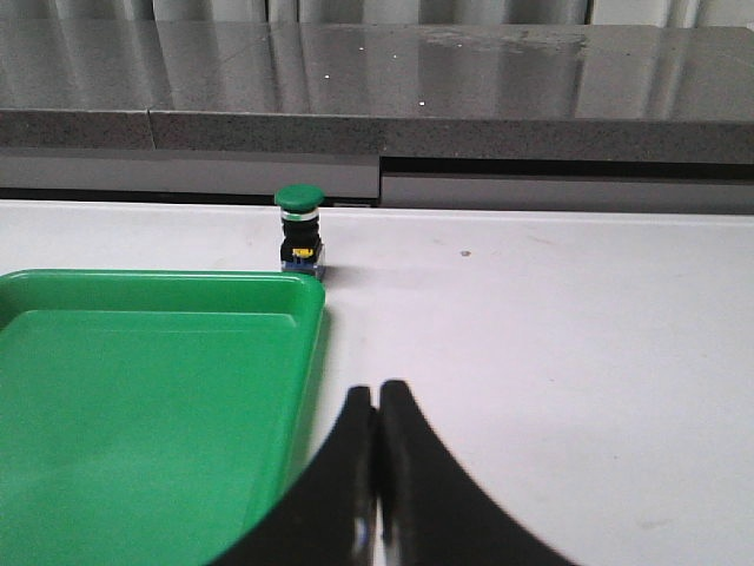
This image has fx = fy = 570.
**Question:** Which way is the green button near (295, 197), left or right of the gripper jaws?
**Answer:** Left.

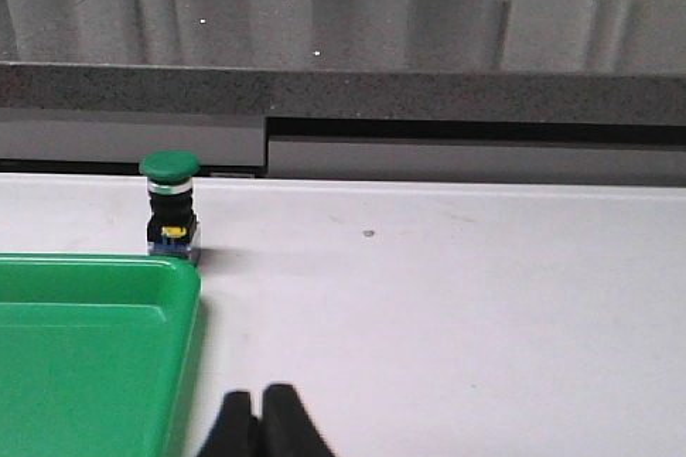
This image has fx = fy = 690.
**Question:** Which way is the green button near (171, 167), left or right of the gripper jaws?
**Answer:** Left.

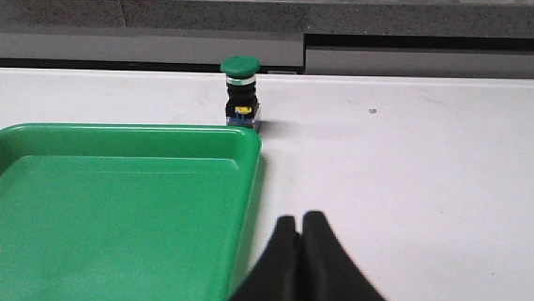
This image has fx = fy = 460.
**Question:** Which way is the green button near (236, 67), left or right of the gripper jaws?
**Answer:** Left.

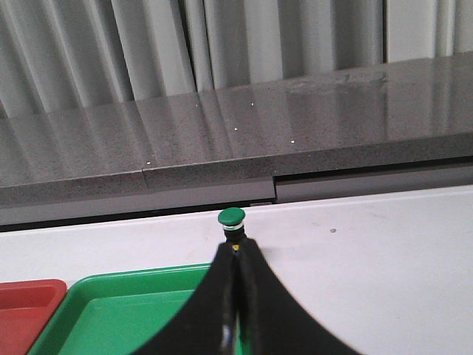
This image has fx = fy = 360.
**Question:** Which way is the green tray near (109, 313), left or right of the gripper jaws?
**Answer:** Left.

